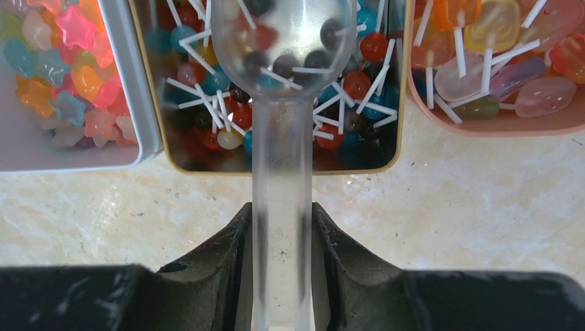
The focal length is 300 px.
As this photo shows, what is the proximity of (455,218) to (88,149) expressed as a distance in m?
0.24

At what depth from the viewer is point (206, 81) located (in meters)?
0.17

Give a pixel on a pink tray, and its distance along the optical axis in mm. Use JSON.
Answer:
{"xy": [497, 125], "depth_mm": 141}

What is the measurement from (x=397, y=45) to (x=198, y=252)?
0.376 ft

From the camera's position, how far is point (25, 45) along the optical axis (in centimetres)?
16.9

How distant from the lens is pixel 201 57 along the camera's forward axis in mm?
156

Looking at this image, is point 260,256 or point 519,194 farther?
point 519,194

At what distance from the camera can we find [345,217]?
20.9 cm

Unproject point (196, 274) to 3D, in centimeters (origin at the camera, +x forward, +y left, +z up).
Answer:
(6.6, 2.1, -2.4)

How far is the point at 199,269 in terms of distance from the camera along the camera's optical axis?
0.07m

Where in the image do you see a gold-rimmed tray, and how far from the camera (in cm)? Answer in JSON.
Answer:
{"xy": [397, 138], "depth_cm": 13.4}

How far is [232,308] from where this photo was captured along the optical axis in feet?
0.23

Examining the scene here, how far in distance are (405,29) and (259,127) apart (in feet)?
0.23

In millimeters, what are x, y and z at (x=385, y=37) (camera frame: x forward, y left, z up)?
(144, -45, 63)

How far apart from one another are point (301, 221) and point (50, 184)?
222 millimetres

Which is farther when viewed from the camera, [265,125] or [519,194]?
[519,194]

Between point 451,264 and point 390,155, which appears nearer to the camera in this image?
point 390,155

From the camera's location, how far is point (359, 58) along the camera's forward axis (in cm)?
15.0

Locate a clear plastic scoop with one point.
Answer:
[280, 172]

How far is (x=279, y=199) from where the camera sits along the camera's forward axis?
122 millimetres
